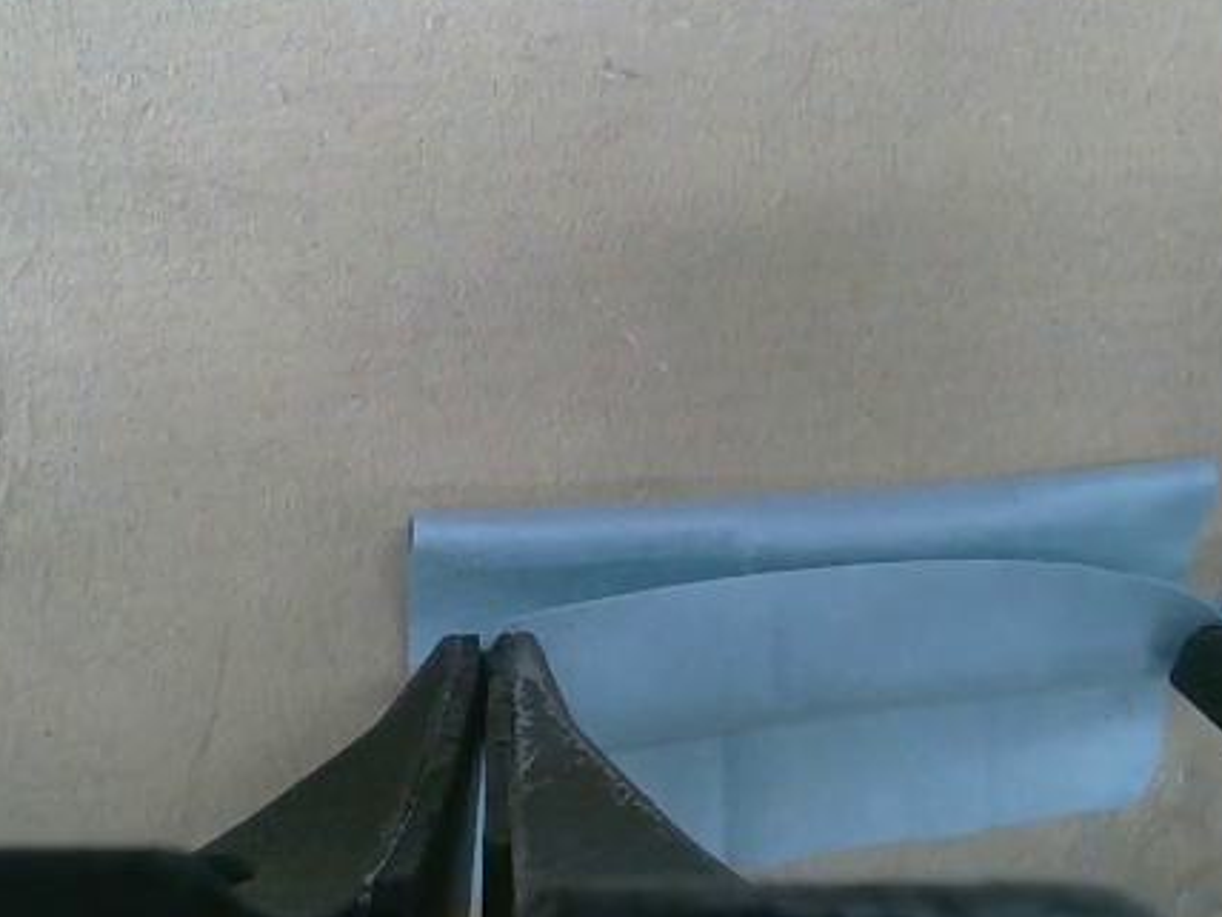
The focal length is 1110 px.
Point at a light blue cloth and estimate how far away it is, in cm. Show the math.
Position in the image: (849, 669)
Endpoints: (808, 499), (833, 847)
Span in pixels = √((833 - 808)² + (847 - 499)²) = 349 px
Real span ≈ 6.1 cm
Depth = focal length × real span / span in pixels = 1110 × 6.1 / 349 = 19.4 cm
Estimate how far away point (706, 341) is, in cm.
17.4
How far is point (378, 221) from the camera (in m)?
0.16
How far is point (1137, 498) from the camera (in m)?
0.19
